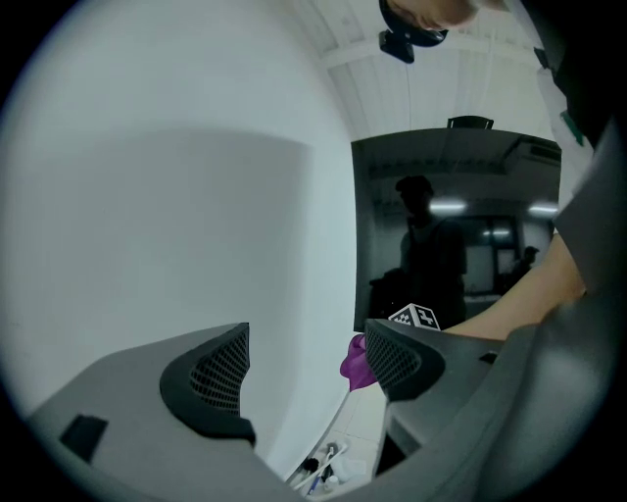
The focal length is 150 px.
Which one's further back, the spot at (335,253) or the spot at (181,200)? spot at (335,253)
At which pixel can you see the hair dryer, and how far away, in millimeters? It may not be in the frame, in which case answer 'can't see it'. can't see it
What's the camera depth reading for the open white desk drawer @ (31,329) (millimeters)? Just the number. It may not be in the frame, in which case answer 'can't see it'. can't see it
